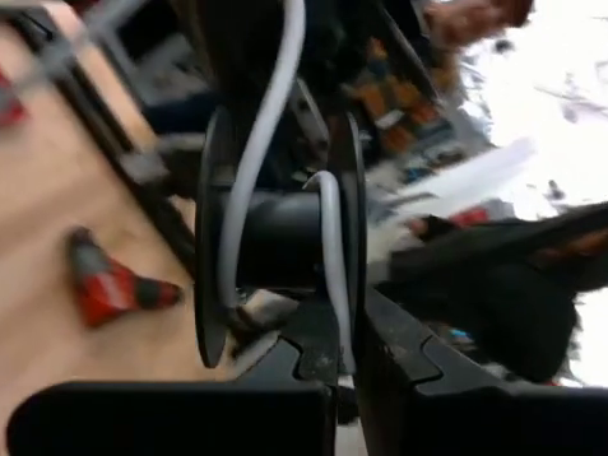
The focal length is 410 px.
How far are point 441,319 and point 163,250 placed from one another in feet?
2.81

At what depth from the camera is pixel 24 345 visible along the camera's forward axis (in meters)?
0.50

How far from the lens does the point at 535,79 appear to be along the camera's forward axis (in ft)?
14.50

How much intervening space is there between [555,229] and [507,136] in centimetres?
446.5

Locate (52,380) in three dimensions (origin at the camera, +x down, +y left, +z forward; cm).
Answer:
(19.4, 31.9, 51.4)

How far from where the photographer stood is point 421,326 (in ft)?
0.26

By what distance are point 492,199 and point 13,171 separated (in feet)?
15.46

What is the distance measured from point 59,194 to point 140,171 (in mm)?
181

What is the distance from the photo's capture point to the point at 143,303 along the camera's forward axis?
65.2 centimetres

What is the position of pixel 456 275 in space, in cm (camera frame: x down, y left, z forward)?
(8.5, -27.1, 73.4)

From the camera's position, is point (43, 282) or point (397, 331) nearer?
point (397, 331)

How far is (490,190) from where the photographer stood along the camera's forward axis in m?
4.58

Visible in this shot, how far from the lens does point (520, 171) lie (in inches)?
176.23

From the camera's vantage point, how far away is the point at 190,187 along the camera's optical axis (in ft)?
2.49

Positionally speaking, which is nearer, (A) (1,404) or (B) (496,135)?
(A) (1,404)

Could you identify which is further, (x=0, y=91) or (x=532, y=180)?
(x=532, y=180)

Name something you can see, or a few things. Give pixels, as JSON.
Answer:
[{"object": "cord", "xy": [259, 139]}]

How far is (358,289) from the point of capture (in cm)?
9.3
